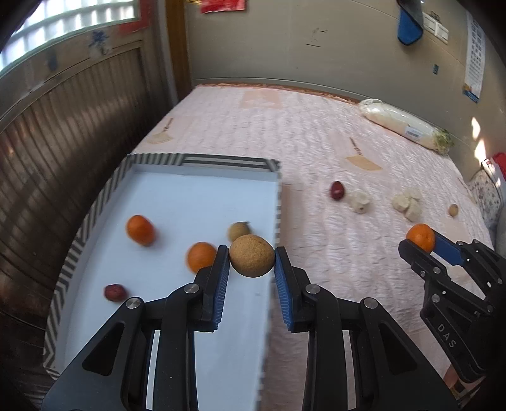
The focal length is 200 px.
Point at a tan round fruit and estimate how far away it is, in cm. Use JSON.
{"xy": [252, 255], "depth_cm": 10.3}
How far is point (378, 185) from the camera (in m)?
0.26
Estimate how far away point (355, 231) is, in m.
0.21
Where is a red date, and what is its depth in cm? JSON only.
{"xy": [114, 292], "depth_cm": 14.4}
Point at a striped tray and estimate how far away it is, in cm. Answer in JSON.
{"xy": [95, 215], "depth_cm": 18.6}
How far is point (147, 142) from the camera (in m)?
0.33
